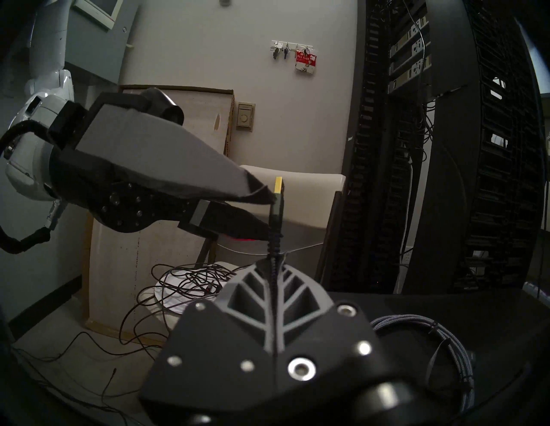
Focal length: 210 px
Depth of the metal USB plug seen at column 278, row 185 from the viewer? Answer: Roughly 4.9 inches from the viewpoint.
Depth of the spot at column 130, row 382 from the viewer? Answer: Roughly 25.5 inches from the viewpoint.
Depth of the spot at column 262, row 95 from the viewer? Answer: Roughly 40.9 inches from the viewpoint.
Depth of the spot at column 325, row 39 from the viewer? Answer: Roughly 39.4 inches from the viewpoint.
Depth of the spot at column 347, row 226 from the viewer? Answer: Roughly 40.6 inches from the viewpoint.
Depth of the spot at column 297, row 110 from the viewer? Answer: Roughly 41.4 inches from the viewpoint.
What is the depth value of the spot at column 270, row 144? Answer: Looks like 42.2 inches.
